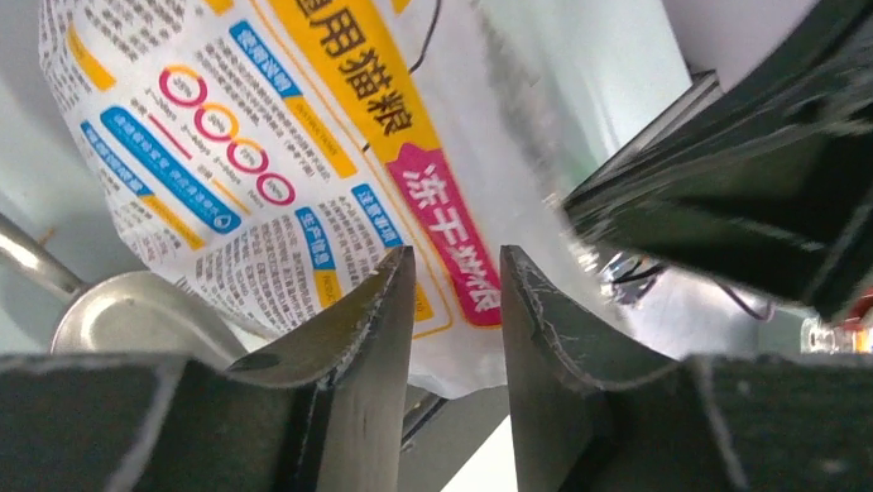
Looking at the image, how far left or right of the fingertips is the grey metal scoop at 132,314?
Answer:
Left: 7.8 in.
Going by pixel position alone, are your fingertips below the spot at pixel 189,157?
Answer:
Yes.
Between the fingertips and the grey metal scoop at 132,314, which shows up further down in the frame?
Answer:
The grey metal scoop at 132,314.
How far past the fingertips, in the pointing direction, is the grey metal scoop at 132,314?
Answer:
2.9 in.
